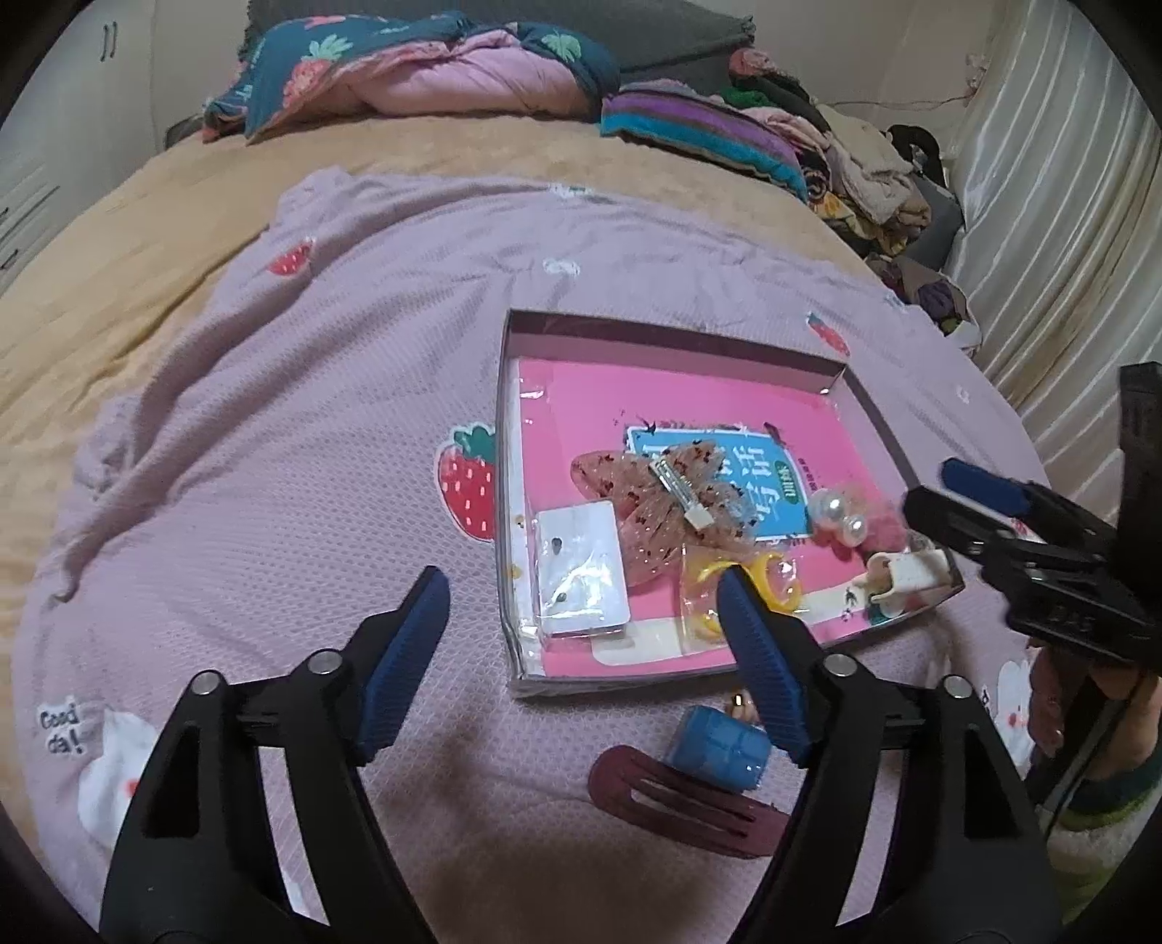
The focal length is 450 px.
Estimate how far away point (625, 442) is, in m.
0.279
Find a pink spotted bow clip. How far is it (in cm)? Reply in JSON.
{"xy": [653, 500], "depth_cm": 22.2}
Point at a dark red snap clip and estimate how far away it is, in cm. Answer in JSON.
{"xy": [691, 812], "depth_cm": 15.2}
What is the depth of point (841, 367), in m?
0.354
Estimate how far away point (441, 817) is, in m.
0.134
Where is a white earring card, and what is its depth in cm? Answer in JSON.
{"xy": [581, 571], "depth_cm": 20.5}
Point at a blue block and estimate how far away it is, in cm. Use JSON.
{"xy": [718, 748], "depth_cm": 15.8}
